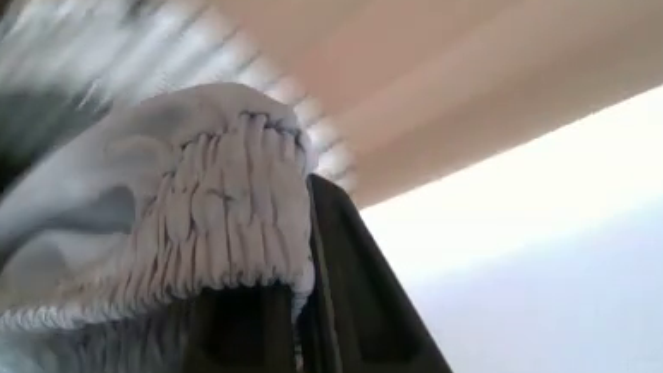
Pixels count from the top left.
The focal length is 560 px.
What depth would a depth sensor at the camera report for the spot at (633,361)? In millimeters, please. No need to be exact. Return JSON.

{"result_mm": 669}

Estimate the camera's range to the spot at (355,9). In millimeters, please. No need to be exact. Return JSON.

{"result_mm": 784}

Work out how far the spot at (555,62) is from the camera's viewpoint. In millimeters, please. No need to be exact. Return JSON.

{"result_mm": 792}

